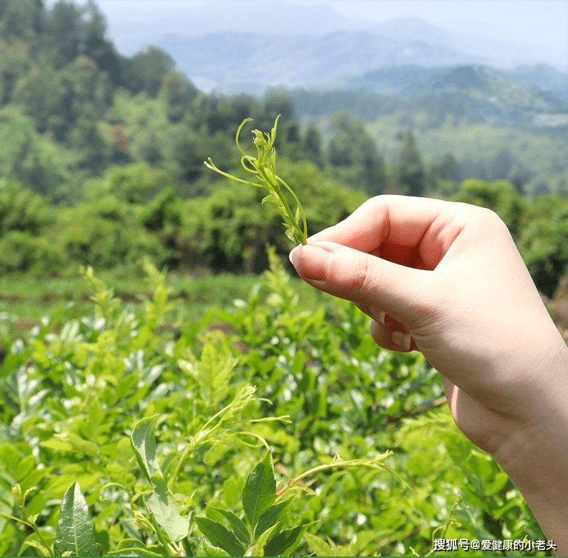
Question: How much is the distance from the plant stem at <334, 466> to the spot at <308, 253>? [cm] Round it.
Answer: 14 cm

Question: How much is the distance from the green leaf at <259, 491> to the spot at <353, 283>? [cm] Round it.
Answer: 14 cm

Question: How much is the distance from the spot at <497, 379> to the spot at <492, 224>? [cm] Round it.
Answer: 11 cm

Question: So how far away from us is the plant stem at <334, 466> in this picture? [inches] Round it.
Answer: 12 in

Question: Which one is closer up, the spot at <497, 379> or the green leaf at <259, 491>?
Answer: the green leaf at <259, 491>

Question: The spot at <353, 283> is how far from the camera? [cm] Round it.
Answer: 39 cm

